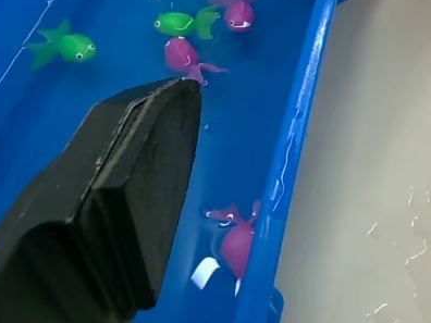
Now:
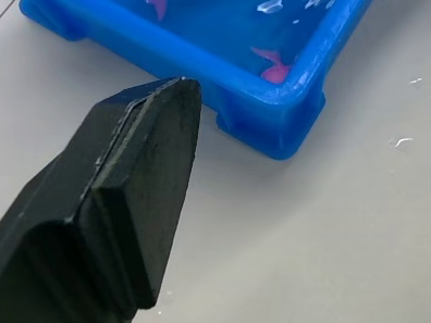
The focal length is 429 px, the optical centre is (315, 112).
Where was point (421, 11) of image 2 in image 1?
[353, 140]
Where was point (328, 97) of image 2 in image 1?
[280, 280]
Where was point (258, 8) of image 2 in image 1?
hidden
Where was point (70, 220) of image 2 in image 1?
on the gripper
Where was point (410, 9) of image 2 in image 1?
[341, 142]
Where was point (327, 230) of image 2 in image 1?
out of view
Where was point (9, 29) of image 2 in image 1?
out of view
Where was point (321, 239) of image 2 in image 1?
out of view
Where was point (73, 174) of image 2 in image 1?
on the gripper
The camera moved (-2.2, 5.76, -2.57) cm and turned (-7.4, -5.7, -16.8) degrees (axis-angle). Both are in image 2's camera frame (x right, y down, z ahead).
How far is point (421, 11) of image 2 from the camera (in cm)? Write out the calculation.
Match in image 1: (353, 140)
Lens distortion: small
With the camera's turn undone = (353, 140) rotated by (7.4, 5.7, 16.8) degrees = (394, 101)
Parallax in y = 101 - 11 = 90 px
Pixels from centre = 101 - 112 = -11 px
Depth = (focal length · move down - pixels from centre · move ahead) / parallax = (429 · 5.76 - (-11) · (-2.57)) / 90 = (2471.04 - 28.27) / 90 = 2442.77 / 90 = 27.1 cm
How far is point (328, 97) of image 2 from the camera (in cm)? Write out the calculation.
Match in image 1: (280, 280)
Lens distortion: small
With the camera's turn undone = (280, 280) rotated by (7.4, 5.7, 16.8) degrees = (286, 208)
Parallax in y = 208 - 97 = 111 px
Pixels from centre = 208 - 112 = 96 px
Depth = (focal length · move down - pixels from centre · move ahead) / parallax = (429 · 5.76 - 96 · (-2.57)) / 111 = (2471.04 - (-246.72)) / 111 = 2717.76 / 111 = 24.5 cm
